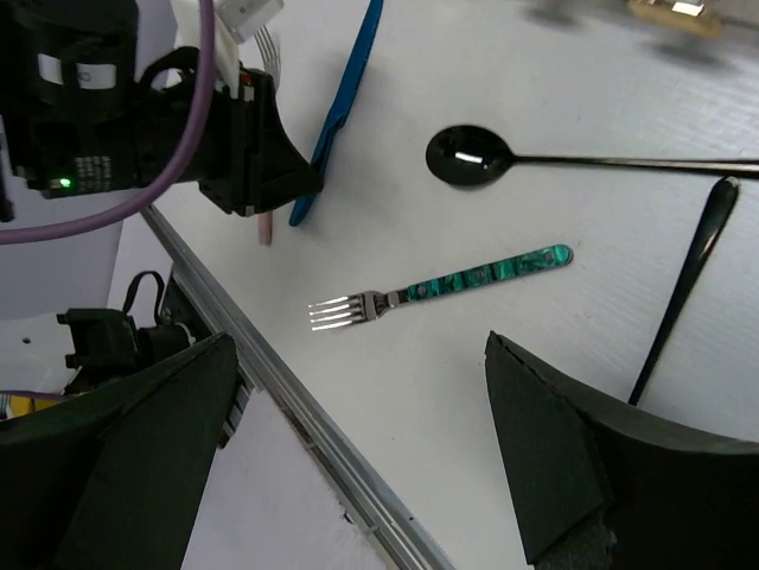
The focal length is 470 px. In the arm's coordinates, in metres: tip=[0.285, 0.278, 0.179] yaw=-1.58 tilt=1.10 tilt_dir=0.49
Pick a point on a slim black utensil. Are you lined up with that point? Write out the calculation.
Slim black utensil: at (724, 196)
Where the gripper would land if lowered vertically: (562, 326)
Gap right in the image ≈ 0.077 m
Gap up in the image ≈ 0.064 m
Image right, in the arm's axes = (cos(yaw), sin(yaw)) = (cos(-1.58), sin(-1.58)) = (-0.009, -1.000)
Image up, in the arm's axes = (-sin(yaw), cos(yaw)) = (1.000, -0.009)
Move = gap right * image right + gap up * image up = 0.077 * (-0.009, -1.000) + 0.064 * (1.000, -0.009) = (0.063, -0.078) m
Goal = tip + move = (0.285, 0.278) + (0.063, -0.078) = (0.348, 0.200) m
Length of the move = sqrt(0.063^2 + (-0.078)^2) = 0.100 m
Lined up (within 0.02 m)? 0.100 >= 0.02, so no
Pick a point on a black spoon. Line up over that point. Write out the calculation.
Black spoon: at (467, 154)
Where the gripper would land if lowered vertically: (562, 326)
Gap right in the image ≈ -0.051 m
Gap up in the image ≈ 0.105 m
Image right, in the arm's axes = (cos(yaw), sin(yaw)) = (cos(-1.58), sin(-1.58)) = (-0.009, -1.000)
Image up, in the arm's axes = (-sin(yaw), cos(yaw)) = (1.000, -0.009)
Move = gap right * image right + gap up * image up = -0.051 * (-0.009, -1.000) + 0.105 * (1.000, -0.009) = (0.105, 0.050) m
Goal = tip + move = (0.285, 0.278) + (0.105, 0.050) = (0.390, 0.328) m
Length of the move = sqrt(0.105^2 + 0.050^2) = 0.116 m
Lined up before the move (within 0.02 m)? 0.116 >= 0.02, so no
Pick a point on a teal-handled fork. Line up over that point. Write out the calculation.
Teal-handled fork: at (354, 309)
Where the gripper would land if lowered vertically: (562, 326)
Gap right in the image ≈ -0.171 m
Gap up in the image ≈ 0.005 m
Image right, in the arm's axes = (cos(yaw), sin(yaw)) = (cos(-1.58), sin(-1.58)) = (-0.009, -1.000)
Image up, in the arm's axes = (-sin(yaw), cos(yaw)) = (1.000, -0.009)
Move = gap right * image right + gap up * image up = -0.171 * (-0.009, -1.000) + 0.005 * (1.000, -0.009) = (0.007, 0.171) m
Goal = tip + move = (0.285, 0.278) + (0.007, 0.171) = (0.292, 0.449) m
Length of the move = sqrt(0.007^2 + 0.171^2) = 0.171 m
Lined up before the move (within 0.02 m)? 0.171 >= 0.02, so no
